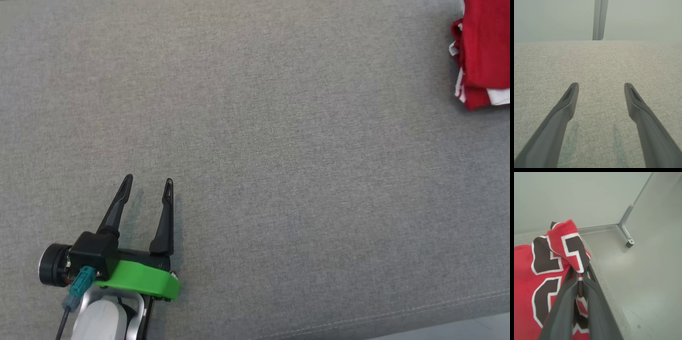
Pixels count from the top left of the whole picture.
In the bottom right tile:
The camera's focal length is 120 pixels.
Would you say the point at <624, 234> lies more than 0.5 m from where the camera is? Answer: yes
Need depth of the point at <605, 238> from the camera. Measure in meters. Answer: roughly 0.887 m
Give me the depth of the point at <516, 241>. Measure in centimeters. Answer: roughly 28.2 cm
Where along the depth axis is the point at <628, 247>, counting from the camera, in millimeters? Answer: roughly 893 mm
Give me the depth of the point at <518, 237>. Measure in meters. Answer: roughly 0.295 m
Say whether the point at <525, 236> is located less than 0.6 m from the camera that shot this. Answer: yes
